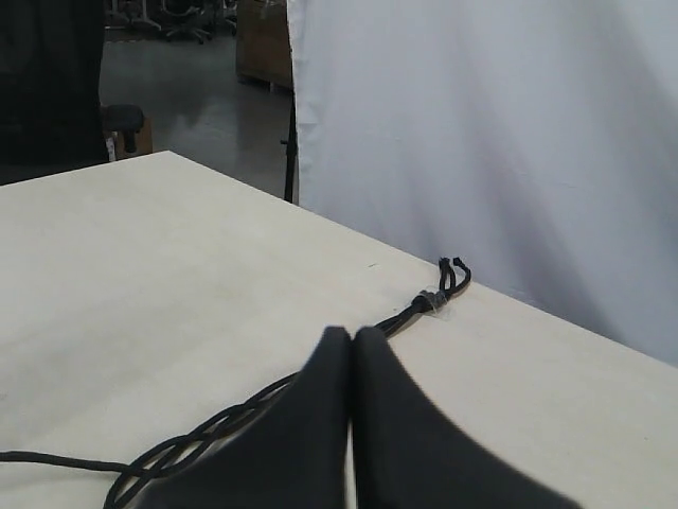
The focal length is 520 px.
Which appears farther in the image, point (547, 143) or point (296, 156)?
point (296, 156)

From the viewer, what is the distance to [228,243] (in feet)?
2.555

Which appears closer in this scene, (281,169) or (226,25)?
(281,169)

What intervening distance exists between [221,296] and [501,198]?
61.0 centimetres

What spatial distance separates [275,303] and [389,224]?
2.048 feet

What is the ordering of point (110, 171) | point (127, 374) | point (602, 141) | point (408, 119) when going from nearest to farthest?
point (127, 374)
point (602, 141)
point (110, 171)
point (408, 119)

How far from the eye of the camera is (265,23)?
13.760 feet

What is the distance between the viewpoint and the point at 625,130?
84.9 centimetres

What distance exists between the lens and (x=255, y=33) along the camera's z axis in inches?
169.21

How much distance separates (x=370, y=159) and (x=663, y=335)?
26.34 inches

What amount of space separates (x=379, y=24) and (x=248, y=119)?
2934 millimetres

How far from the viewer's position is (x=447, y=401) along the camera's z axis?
1.748 ft

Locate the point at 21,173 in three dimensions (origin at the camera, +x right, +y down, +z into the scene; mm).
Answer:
(-996, -190, 1663)

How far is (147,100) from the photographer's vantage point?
409.3 cm

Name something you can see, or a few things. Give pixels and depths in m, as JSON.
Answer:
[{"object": "dim grey floor", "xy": [191, 86], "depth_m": 4.571}]

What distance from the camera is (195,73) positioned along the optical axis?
16.417ft

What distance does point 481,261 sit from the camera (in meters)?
1.093

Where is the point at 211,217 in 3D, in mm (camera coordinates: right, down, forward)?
(-206, -26, 852)
